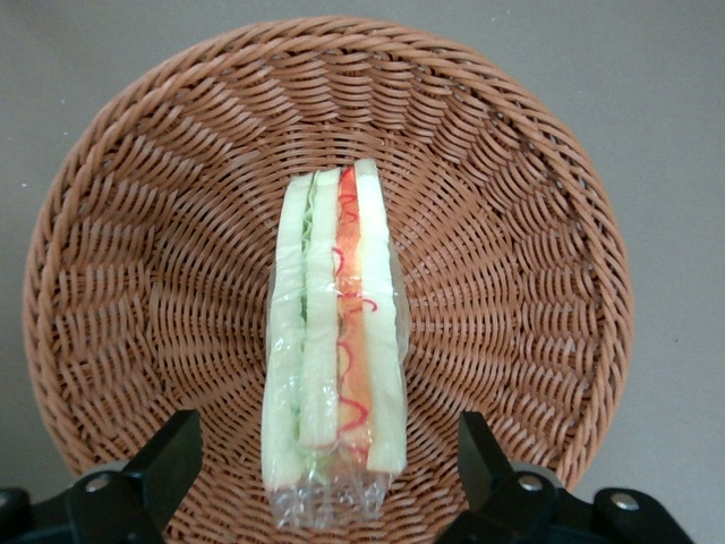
Question: How far must I translate sideways so my jaws align with the basket seen at [521, 285]? [centimeters] Roughly is fine.
Answer: 10 centimetres right.

Question: whats the distance gripper tips -> the sandwich seen at [335, 340]
[centimeters] Roughly is fine.
Answer: 3 centimetres.

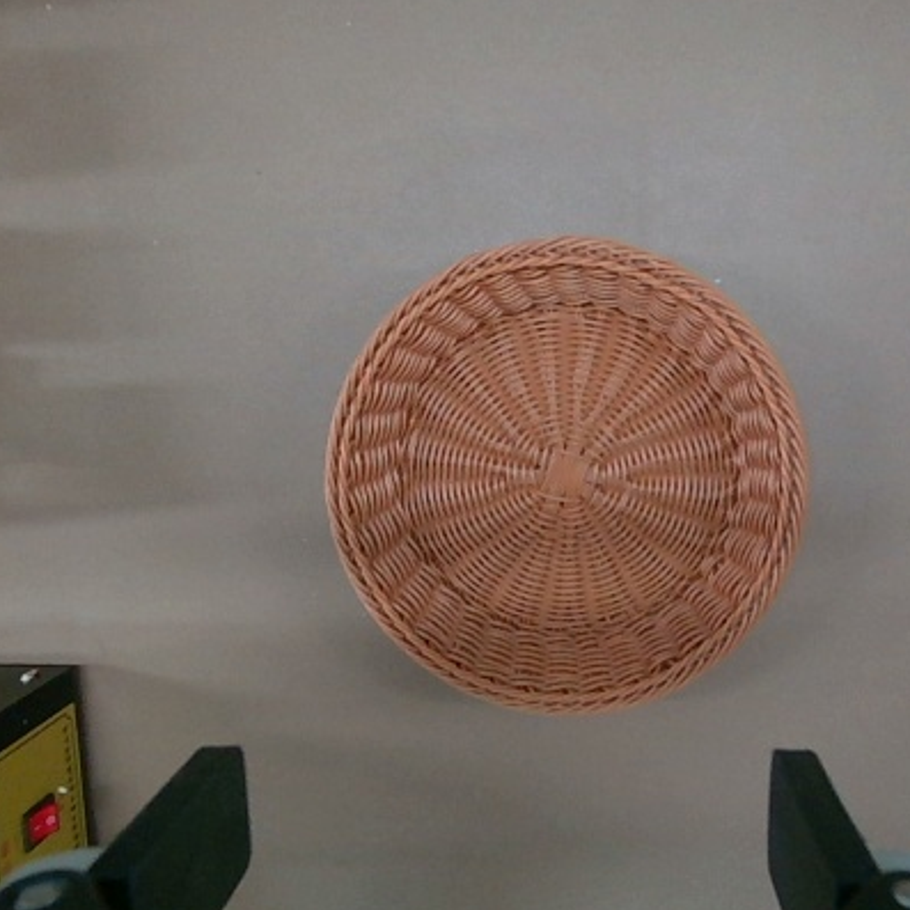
Question: whats the distance gripper tips -> the basket seen at [565, 473]
[centimeters] Roughly is fine.
Answer: 42 centimetres.

